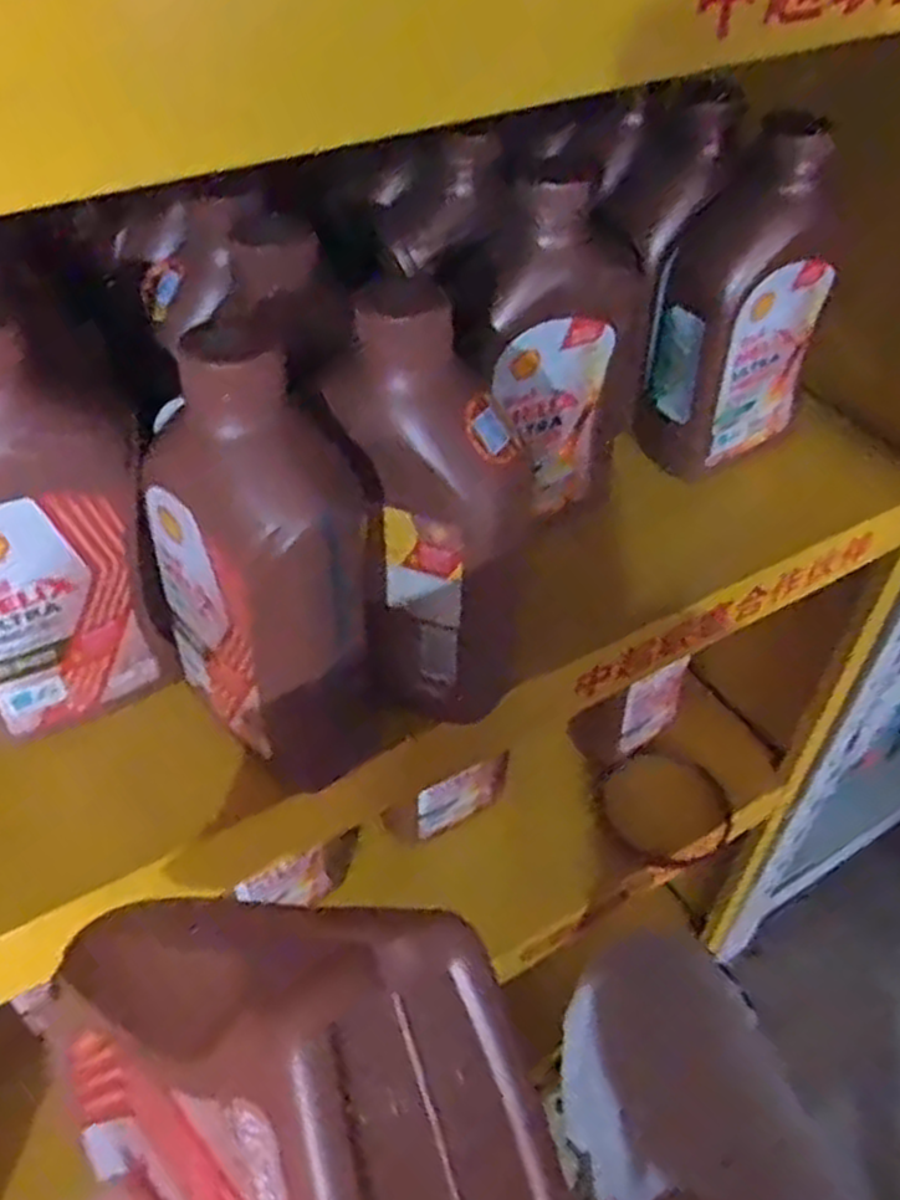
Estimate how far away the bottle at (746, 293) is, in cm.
61.9
